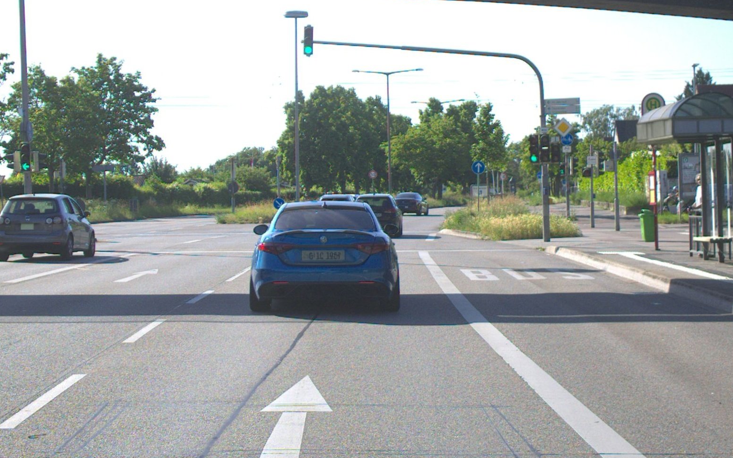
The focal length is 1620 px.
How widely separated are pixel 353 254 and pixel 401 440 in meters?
9.20

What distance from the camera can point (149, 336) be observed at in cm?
1699

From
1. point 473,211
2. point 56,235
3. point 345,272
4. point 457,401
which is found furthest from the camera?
point 473,211

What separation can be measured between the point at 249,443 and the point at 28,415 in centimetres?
216

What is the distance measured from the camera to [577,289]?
24.2 metres

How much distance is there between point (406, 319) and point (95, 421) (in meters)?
8.47

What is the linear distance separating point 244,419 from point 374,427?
94cm

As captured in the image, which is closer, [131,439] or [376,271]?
[131,439]

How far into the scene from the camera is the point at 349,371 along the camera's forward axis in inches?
546

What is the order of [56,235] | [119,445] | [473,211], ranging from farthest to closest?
[473,211] → [56,235] → [119,445]

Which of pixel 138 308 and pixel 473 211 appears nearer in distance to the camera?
pixel 138 308

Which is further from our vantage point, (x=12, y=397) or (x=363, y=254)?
(x=363, y=254)

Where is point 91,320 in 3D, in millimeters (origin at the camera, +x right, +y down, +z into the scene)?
(-3275, 1084, 19278)

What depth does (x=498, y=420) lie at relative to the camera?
36.1 feet

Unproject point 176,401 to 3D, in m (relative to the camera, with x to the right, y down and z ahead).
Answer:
(-1.40, 1.27, 11.98)

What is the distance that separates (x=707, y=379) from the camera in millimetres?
13158

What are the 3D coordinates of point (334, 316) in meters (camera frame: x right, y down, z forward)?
(-0.39, 1.04, 19.42)

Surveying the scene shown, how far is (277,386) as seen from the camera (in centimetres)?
1285

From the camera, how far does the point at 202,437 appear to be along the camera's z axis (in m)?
10.3

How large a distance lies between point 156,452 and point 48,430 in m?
1.14

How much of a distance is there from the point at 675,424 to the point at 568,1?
2049cm

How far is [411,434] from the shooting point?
10.4 m

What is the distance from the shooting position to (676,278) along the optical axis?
2530 cm
